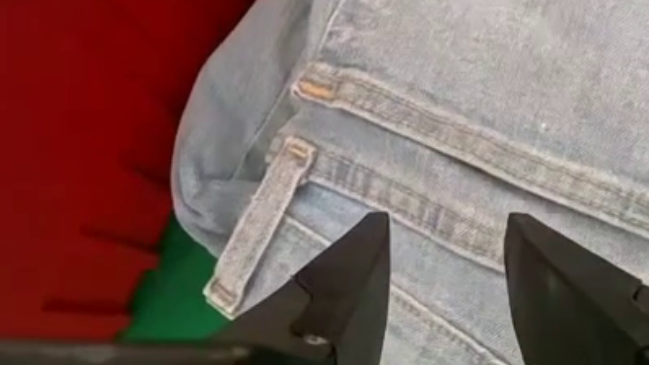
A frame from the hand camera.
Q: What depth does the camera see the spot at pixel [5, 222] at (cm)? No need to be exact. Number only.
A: 20
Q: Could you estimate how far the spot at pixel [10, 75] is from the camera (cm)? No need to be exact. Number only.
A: 17
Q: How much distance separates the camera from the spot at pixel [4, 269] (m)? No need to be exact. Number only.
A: 0.20
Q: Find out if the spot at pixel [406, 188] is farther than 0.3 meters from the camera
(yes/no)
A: no
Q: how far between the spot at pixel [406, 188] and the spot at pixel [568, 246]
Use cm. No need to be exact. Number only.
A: 10
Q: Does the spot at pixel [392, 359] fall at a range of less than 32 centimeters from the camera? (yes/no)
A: yes
